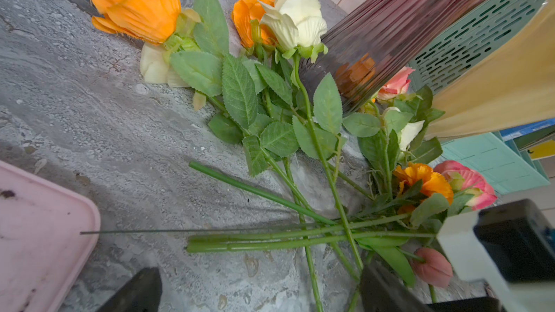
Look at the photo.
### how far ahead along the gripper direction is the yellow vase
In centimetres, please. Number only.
19.7

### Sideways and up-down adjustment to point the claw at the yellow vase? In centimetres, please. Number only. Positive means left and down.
-30.6, -2.7

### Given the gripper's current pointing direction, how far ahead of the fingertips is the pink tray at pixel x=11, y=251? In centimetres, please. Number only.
1.2

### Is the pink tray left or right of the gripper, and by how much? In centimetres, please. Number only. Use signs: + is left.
11.4

